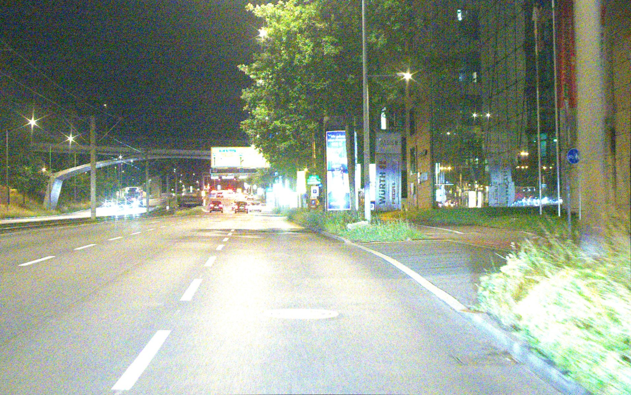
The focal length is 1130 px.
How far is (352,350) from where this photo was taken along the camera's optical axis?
1017 cm

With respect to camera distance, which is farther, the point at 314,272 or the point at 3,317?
the point at 314,272

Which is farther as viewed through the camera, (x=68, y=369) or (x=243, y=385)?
(x=68, y=369)

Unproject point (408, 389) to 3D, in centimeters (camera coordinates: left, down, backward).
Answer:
(-70, 142, -822)

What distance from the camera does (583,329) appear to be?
8364mm

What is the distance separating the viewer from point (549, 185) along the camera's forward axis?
133 ft

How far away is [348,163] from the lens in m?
49.0

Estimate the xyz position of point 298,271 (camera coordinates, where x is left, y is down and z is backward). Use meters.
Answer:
(0.24, 1.27, -18.47)

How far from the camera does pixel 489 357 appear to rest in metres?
9.73

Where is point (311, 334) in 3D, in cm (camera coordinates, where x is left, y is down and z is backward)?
(2, 136, -1094)

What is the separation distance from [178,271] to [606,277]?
1009cm

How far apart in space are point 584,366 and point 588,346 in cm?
15

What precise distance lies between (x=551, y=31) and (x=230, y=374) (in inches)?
1345

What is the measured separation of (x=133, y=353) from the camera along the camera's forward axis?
9764 millimetres

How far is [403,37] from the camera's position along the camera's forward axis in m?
41.4

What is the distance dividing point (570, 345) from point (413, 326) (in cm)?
370

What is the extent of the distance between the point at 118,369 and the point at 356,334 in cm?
288

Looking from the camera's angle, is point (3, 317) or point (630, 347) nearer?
point (630, 347)

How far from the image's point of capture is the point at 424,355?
31.9 feet

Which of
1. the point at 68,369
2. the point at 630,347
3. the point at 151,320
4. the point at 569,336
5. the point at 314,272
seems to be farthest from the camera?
the point at 314,272

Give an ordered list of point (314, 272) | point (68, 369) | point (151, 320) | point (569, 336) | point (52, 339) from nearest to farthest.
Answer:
point (569, 336) < point (68, 369) < point (52, 339) < point (151, 320) < point (314, 272)

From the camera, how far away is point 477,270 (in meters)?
17.6

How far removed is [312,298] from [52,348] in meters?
4.94
